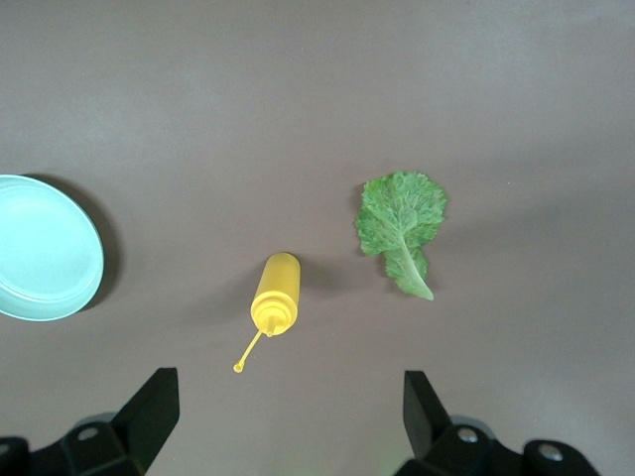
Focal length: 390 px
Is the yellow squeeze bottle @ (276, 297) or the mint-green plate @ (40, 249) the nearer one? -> yellow squeeze bottle
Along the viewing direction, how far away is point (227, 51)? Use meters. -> 0.449
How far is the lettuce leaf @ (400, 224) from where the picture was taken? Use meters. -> 0.486
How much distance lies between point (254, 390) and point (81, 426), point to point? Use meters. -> 0.510
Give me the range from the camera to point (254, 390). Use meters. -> 0.584
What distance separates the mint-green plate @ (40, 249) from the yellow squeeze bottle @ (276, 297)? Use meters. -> 0.355
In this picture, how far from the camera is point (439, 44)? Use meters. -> 0.448
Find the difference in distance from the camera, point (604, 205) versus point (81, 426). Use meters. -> 0.398
